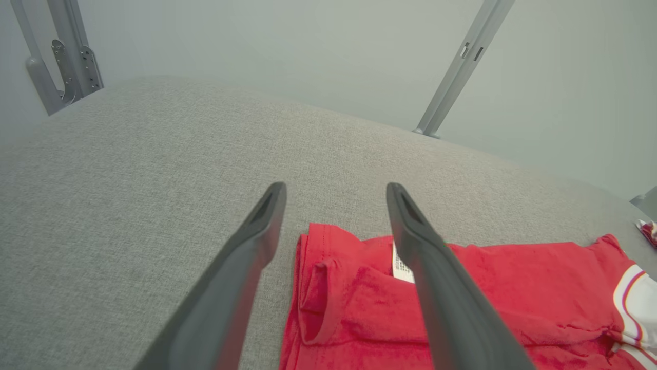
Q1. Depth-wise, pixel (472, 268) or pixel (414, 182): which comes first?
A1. pixel (472, 268)

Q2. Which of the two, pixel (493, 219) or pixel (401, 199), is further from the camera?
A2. pixel (493, 219)

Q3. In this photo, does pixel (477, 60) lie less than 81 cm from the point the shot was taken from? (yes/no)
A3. yes

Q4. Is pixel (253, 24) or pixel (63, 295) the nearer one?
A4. pixel (63, 295)

